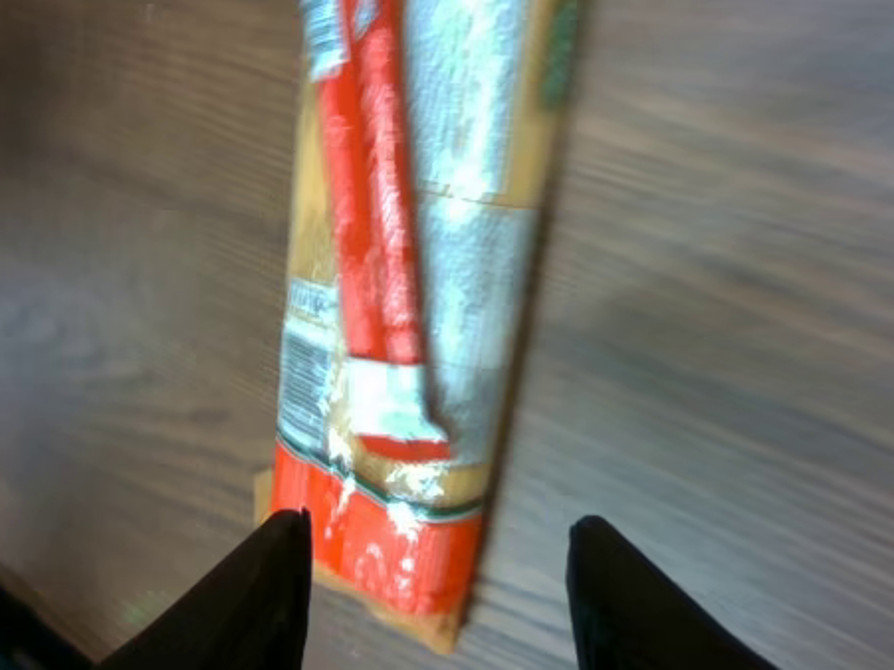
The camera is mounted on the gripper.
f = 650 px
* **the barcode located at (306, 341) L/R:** Left.
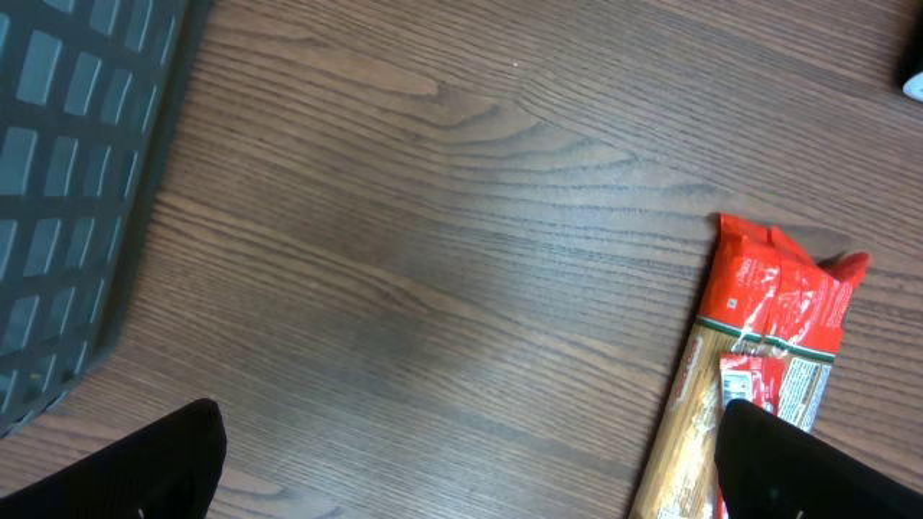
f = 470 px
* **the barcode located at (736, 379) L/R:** Right.
